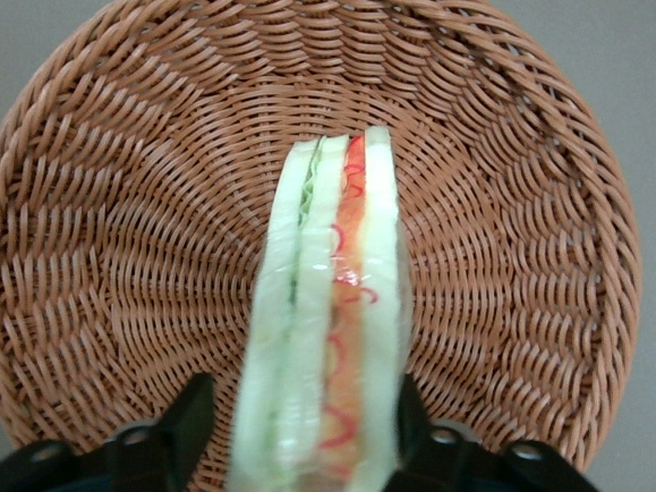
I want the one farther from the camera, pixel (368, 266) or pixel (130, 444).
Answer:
pixel (368, 266)
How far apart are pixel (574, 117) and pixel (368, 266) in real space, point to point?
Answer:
about 11 centimetres
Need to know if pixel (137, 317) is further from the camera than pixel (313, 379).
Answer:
yes
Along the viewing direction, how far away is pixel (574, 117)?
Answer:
about 17 centimetres
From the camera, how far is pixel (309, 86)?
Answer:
about 22 centimetres
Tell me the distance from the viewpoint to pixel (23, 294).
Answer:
about 21 centimetres
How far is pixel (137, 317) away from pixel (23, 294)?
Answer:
about 5 centimetres
